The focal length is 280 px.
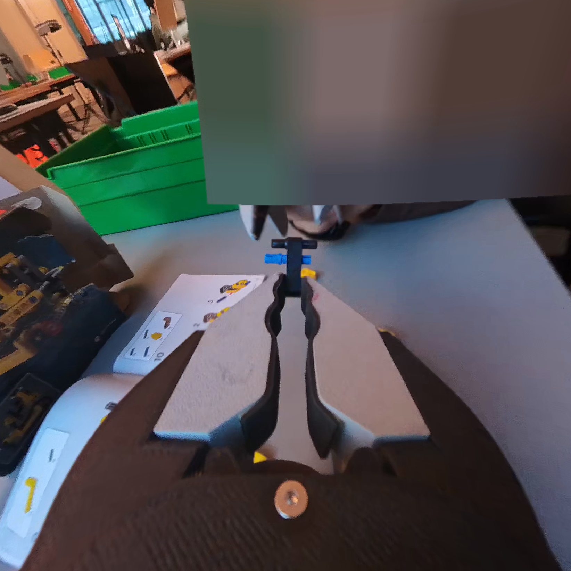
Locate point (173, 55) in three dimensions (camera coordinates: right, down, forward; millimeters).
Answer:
(-989, -2036, 2686)

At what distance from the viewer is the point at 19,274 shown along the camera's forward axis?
0.663ft

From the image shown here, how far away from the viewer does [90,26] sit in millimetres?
5319

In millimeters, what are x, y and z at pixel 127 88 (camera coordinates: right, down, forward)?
(-405, -500, 772)

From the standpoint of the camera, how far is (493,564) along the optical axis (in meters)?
0.039

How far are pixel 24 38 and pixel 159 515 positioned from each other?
749.4 centimetres

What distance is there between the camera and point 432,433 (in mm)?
61

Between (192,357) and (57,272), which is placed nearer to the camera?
(192,357)

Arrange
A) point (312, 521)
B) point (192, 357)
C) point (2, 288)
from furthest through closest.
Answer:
point (2, 288) → point (192, 357) → point (312, 521)

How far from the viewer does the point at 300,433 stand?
0.166 metres

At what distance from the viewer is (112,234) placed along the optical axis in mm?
438

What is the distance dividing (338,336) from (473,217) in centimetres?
26.5

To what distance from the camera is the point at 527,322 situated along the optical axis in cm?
18.4

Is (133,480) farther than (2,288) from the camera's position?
No

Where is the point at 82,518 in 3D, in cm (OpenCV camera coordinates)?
(-3.7, 4.2, 4.9)

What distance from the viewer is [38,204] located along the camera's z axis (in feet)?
0.778

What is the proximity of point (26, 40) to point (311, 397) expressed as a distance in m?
7.474

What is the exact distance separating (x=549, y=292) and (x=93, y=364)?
371mm

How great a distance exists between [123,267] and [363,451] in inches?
12.72

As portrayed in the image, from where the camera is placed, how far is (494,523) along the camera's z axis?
46mm

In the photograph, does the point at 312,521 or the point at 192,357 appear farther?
the point at 192,357

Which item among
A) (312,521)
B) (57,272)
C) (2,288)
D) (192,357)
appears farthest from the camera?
(57,272)

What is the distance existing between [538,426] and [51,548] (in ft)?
0.660
